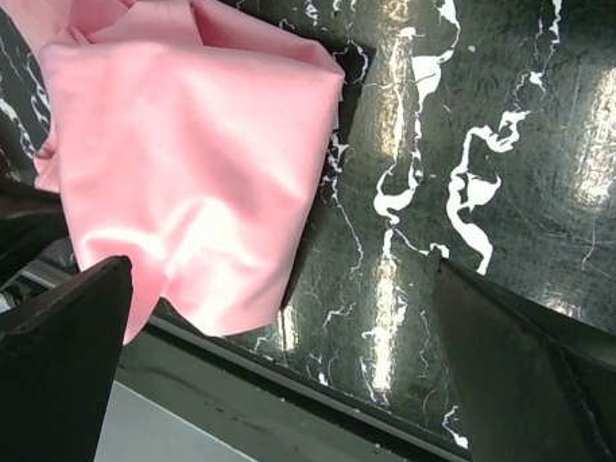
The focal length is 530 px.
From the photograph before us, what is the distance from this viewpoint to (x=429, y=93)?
0.240 m

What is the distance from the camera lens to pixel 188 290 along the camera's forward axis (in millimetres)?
334

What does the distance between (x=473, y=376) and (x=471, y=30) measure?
15.3 cm

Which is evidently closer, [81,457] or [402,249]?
[81,457]

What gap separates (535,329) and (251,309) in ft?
0.857

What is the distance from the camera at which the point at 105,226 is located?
0.284 metres

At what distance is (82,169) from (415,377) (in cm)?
24.2

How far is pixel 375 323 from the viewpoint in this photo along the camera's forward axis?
1.130ft

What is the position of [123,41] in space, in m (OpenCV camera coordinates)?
(-0.091, -0.094, 0.250)

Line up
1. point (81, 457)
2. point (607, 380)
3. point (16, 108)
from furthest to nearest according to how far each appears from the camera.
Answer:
point (16, 108) → point (81, 457) → point (607, 380)

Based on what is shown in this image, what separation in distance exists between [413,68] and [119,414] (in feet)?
2.015

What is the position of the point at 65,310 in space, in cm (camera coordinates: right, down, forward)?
(-4.9, 1.6, 10.4)

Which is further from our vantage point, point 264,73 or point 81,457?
point 264,73

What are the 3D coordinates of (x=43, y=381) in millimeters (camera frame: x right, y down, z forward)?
(-49, 28, 96)

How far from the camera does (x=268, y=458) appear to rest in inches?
20.45

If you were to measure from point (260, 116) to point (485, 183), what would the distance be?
0.112m

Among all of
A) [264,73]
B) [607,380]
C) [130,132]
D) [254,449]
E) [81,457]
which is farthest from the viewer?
[254,449]

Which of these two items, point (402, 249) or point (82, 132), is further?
point (402, 249)

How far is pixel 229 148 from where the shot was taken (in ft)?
0.865

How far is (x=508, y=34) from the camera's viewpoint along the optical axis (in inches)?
8.26

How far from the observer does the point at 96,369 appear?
0.122 meters

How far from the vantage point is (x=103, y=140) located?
26.7 cm

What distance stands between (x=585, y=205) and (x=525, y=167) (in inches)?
1.18
